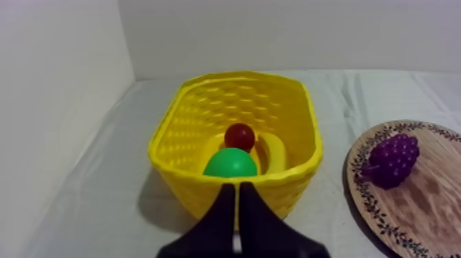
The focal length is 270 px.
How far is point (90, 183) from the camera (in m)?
0.410
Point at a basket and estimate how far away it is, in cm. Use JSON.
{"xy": [178, 123], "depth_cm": 36.8}
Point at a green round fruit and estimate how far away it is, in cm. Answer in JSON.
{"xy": [230, 165], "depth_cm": 29.5}
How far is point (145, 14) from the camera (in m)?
0.612
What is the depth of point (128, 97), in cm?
64.9
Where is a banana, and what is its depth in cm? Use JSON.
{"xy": [274, 152], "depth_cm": 38.7}
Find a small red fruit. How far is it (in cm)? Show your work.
Position in the image: (240, 134)
Opposite edges: (225, 133), (254, 139)
Size in pixels = sqrt((254 - 225)^2 + (139 - 133)^2) = 30 px
Real size: about 4.6 cm
Distance = focal length * real size / size in pixels = 270 * 4.6 / 30 = 41.4 cm
